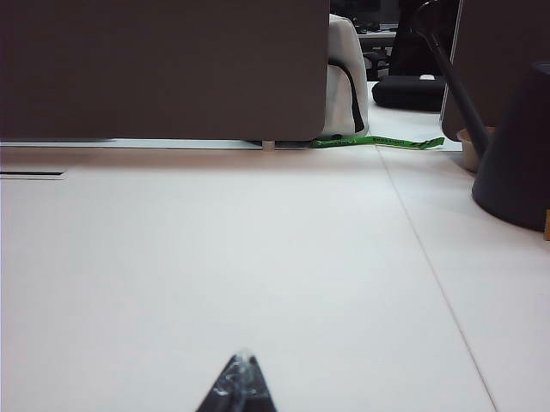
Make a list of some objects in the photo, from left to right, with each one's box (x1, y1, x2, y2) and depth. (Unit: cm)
1. green lanyard: [310, 136, 444, 149], 75.6 cm
2. white bag: [321, 15, 369, 137], 75.0 cm
3. black case: [372, 76, 445, 112], 100.7 cm
4. black cone-shaped container: [473, 63, 550, 231], 46.9 cm

